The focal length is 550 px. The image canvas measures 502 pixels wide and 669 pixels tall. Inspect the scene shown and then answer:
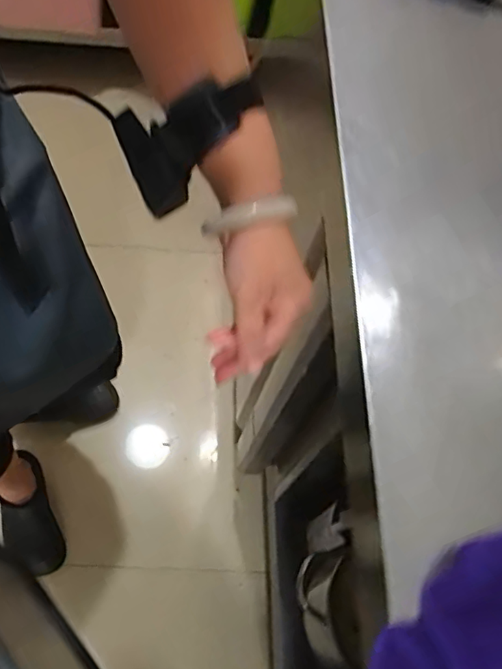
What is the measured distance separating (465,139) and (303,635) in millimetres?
728

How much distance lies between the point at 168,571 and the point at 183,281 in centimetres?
66.7

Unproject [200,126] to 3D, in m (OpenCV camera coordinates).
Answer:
(-0.037, -0.132, 0.380)

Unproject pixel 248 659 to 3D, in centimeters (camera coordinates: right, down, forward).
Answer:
(-0.6, 64.4, 101.2)

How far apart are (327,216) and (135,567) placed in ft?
2.755

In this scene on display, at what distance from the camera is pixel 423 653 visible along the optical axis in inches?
12.36

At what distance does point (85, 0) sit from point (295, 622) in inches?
60.09

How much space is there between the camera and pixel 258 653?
101.8 cm

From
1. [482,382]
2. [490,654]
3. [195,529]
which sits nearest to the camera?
[490,654]

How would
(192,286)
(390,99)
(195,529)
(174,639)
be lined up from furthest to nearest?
(192,286), (195,529), (174,639), (390,99)

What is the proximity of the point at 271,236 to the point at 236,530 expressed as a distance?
89.7 cm

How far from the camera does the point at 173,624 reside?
1.025m

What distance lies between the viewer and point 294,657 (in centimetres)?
85.2

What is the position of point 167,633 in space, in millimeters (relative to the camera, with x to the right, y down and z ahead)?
(-167, 603, 1014)

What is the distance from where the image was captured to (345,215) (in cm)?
51.1

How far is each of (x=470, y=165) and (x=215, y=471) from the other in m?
0.780

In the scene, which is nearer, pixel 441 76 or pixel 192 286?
pixel 441 76

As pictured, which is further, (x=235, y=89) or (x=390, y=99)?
(x=390, y=99)

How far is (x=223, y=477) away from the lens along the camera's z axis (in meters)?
1.176

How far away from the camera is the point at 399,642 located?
32.4cm

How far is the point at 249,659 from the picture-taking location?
1013mm

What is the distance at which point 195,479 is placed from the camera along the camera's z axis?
46.10 inches

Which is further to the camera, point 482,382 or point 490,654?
point 482,382
